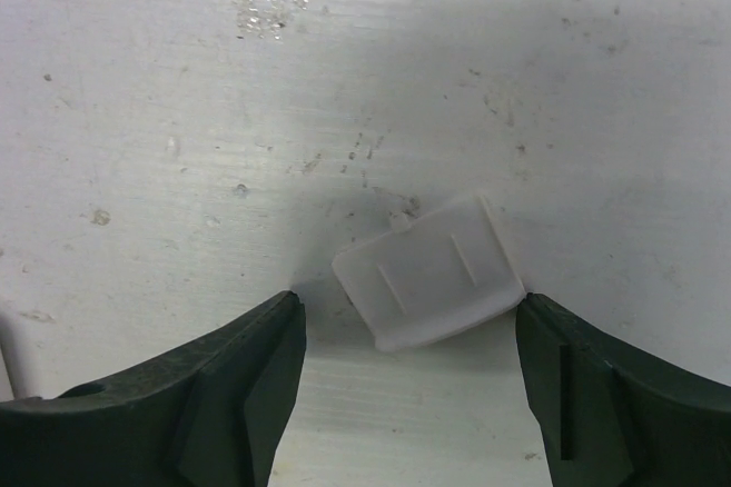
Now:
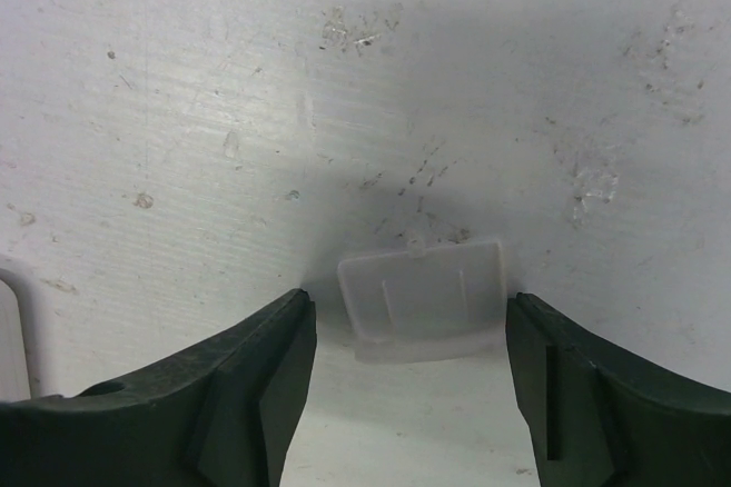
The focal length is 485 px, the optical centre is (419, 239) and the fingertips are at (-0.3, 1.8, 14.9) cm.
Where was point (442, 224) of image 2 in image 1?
[390, 196]
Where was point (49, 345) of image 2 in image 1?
[36, 380]
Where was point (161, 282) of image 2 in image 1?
[131, 299]
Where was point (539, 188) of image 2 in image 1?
[479, 143]
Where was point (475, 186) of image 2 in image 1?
[415, 151]
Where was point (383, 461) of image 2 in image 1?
[389, 469]
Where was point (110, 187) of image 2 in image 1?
[68, 208]
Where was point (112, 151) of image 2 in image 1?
[64, 172]
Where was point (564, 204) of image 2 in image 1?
[508, 155]
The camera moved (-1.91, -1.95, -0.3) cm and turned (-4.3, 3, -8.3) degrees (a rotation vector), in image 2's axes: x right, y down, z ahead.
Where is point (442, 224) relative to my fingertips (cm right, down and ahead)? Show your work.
In image 1: (390, 196)
Lens distortion: small
Without the rotation = (390, 196) rotated by (4.3, -3, 8.3) degrees = (373, 153)
Parallax in y = 153 − 224 = -71 px
Pixels from centre = 153 − 239 = -86 px
Depth = (focal length × move down − pixels from centre × move ahead) / parallax = (485 × (-1.95) − (-86) × (-0.3)) / (-71) = (-945.75 − 25.8) / (-71) = -971.55 / (-71) = 13.7 cm
Right of the camera = (x − centre x) × depth / focal length = (442 − 419) × 13.7 / 485 = 0.6 cm
Down from the camera = (y − centre y) × depth / focal length = (224 − 239) × 13.7 / 485 = -0.4 cm
Offset = (right, down, depth) − fingertips = (0.6, -0.4, 13.7) − (-0.3, 1.8, 14.9) = (0.9, -2.2, -1.2) cm
Between the fingers? no
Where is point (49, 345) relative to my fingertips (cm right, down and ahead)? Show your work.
In image 1: (36, 380)
Lens distortion: small
Without the rotation = (36, 380) rotated by (4.3, -3, 8.3) degrees = (-15, 287)
Parallax in x = -15 − 49 = -64 px
Pixels from centre = -15 − 419 = -434 px
Depth = (focal length × move right − pixels from centre × move ahead) / parallax = (485 × (-1.91) − (-434) × (-0.3)) / (-64) = (-926.35 − 130.2) / (-64) = -1056.55 / (-64) = 16.5 cm
Right of the camera ≈ -12.8 cm
Down from the camera ≈ 3.7 cm
Offset = (right, down, depth) − fingertips = (-12.8, 3.7, 16.5) − (-0.3, 1.8, 14.9) = (-12.5, 1.9, 1.6) cm
Between the fingers? no
